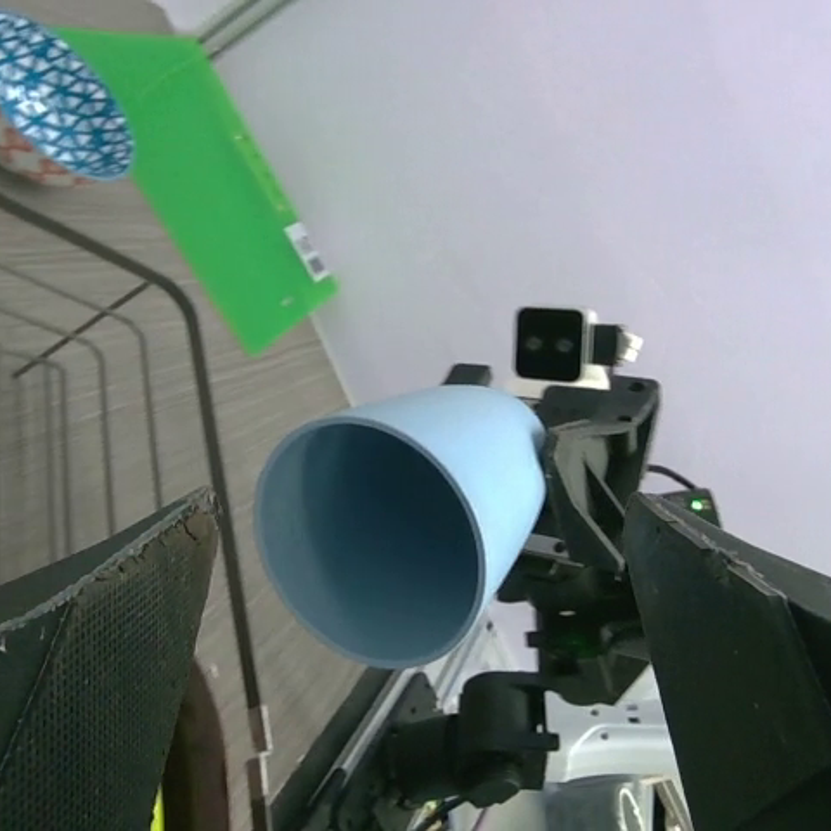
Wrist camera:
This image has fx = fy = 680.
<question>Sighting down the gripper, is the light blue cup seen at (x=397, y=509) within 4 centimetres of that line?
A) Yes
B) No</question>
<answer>B</answer>
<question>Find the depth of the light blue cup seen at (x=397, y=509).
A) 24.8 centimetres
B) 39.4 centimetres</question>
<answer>A</answer>
